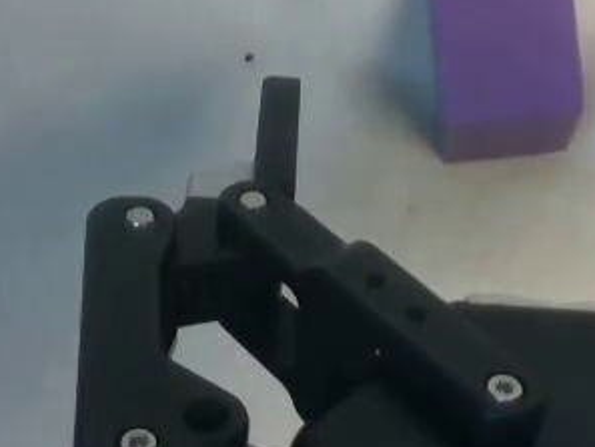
the block near [501, 35] depth value - 25.1 cm
Distance (the block near [501, 35], the point at [293, 5]) - 4.8 cm
distance from the point at [377, 193] to the point at [35, 59] - 8.6 cm
the point at [293, 5] distance from lens - 27.0 cm
nearer the camera, the point at [171, 223] or the point at [443, 39] - the point at [171, 223]
